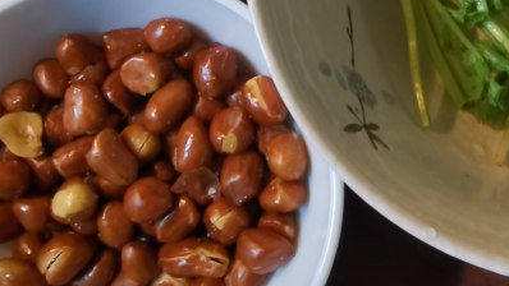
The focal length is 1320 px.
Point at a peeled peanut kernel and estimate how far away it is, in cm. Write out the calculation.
Pixel: (193, 258)
Edge pixels: (157, 255), (229, 259)
Size in the image = sqrt((229 - 157)^2 + (259 - 255)^2) = 72 px
Physical size ≈ 1.7 cm
Depth = focal length * physical size / size in the image = 1320 * 1.7 / 72 = 31.2 cm
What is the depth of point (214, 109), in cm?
32.4
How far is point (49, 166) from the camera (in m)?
0.327
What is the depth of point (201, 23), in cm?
32.8
